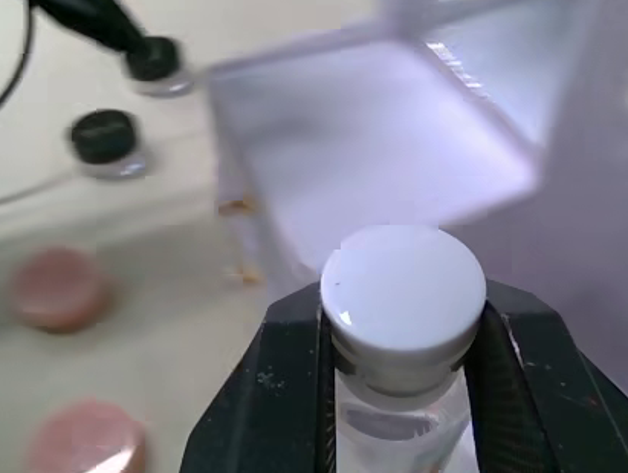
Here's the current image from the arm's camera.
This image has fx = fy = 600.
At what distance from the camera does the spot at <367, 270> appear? In camera coordinates, the spot at <367, 270> has a depth of 8.3 cm.
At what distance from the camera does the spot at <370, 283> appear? In camera coordinates, the spot at <370, 283> has a depth of 8.1 cm.
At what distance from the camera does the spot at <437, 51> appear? In camera coordinates, the spot at <437, 51> has a depth of 33.5 cm.
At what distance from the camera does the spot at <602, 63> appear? In camera coordinates, the spot at <602, 63> has a depth of 21.3 cm.
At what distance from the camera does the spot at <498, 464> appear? In camera coordinates, the spot at <498, 464> has a depth of 7.3 cm.
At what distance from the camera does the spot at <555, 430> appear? In camera coordinates, the spot at <555, 430> has a depth of 6.0 cm.
